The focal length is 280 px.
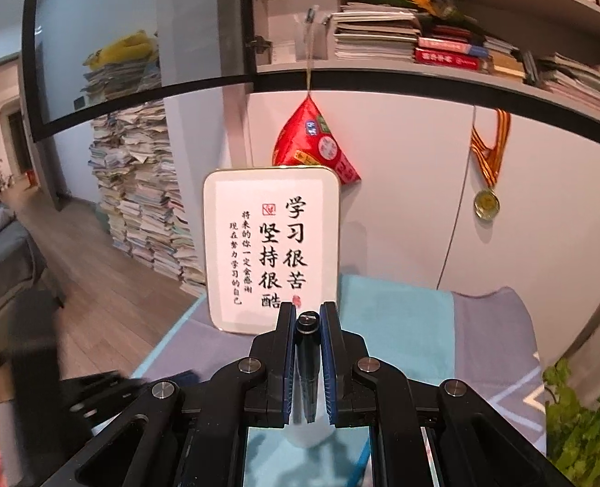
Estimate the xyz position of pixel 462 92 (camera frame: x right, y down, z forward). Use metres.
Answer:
(0.319, -0.296, 0.433)

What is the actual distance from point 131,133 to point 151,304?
767 mm

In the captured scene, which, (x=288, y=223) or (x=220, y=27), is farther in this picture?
(x=220, y=27)

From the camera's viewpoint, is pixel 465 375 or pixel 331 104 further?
pixel 331 104

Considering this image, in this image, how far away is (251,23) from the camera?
1.702 feet

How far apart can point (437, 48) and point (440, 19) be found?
0.584 feet

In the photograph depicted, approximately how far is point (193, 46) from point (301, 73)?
0.905 feet

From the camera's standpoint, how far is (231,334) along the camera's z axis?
16.15 inches

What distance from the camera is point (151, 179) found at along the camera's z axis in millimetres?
1013

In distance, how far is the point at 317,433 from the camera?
26.9 centimetres

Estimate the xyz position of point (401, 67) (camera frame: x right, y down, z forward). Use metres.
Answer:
(0.201, -0.350, 0.459)

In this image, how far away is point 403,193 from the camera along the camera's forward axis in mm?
588

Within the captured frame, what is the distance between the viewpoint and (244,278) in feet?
1.296

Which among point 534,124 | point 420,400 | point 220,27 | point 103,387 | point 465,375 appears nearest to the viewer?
point 420,400

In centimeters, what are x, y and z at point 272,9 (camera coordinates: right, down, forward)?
(-7.6, -59.9, 54.2)

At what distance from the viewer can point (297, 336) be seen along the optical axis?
0.112m

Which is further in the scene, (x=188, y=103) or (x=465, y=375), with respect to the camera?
(x=188, y=103)

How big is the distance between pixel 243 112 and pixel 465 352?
27.08 inches

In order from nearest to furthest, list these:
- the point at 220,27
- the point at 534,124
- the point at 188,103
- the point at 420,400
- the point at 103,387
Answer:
1. the point at 420,400
2. the point at 103,387
3. the point at 534,124
4. the point at 220,27
5. the point at 188,103

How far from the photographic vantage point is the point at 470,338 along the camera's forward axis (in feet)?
1.196

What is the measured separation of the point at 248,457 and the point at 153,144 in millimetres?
1002

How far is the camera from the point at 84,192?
215.1 centimetres

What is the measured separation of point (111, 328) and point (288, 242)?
1.143 m
